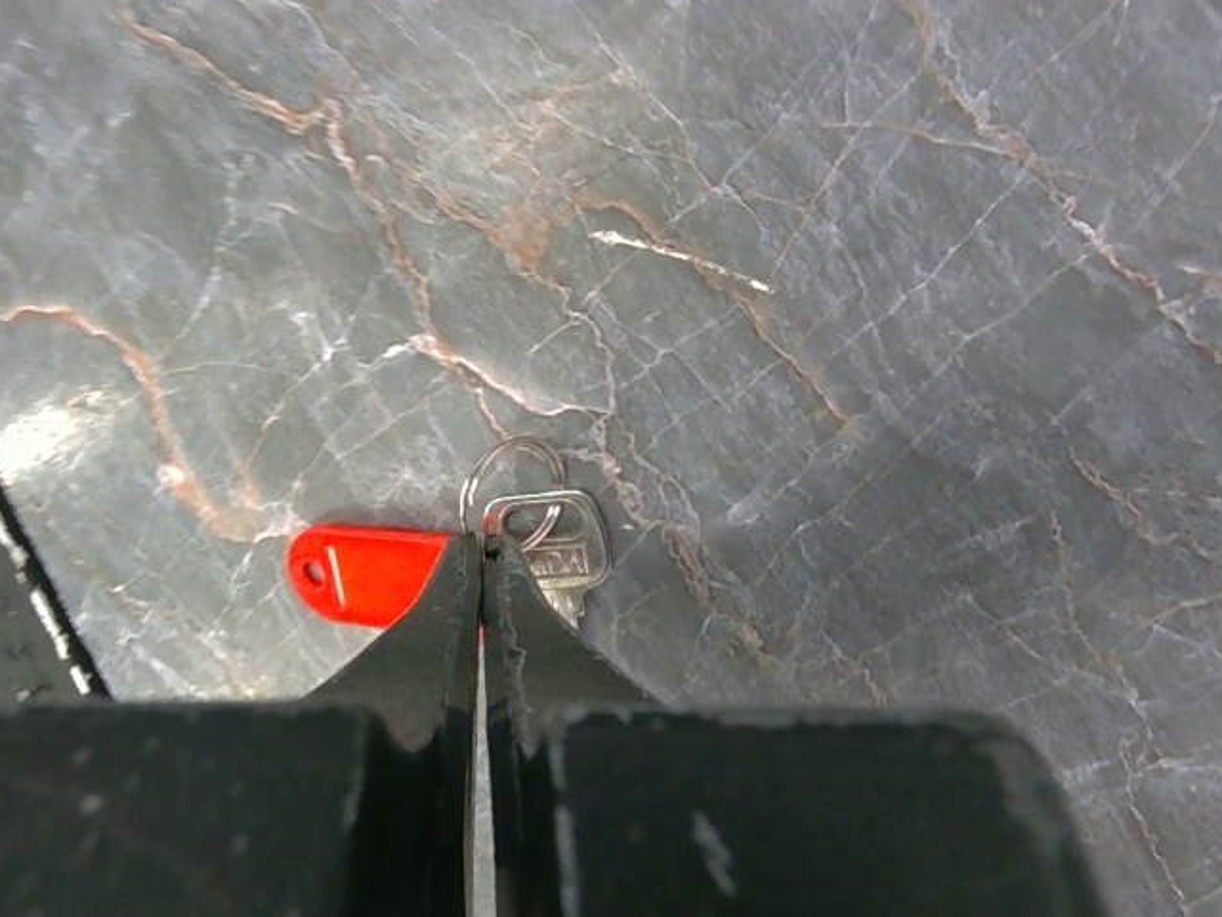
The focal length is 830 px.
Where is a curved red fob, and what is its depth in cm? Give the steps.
Position in the image: (358, 568)
Edge pixels: (364, 625), (371, 528)
Size in pixels = sqrt((371 - 364)^2 + (625 - 528)^2) = 97 px
True size: about 2.1 cm
Depth = focal length * true size / size in pixels = 830 * 2.1 / 97 = 18.0 cm
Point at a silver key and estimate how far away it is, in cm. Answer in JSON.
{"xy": [566, 558], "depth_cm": 16.4}
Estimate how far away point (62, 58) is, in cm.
16.9
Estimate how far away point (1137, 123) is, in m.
0.13
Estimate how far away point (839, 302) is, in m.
0.14
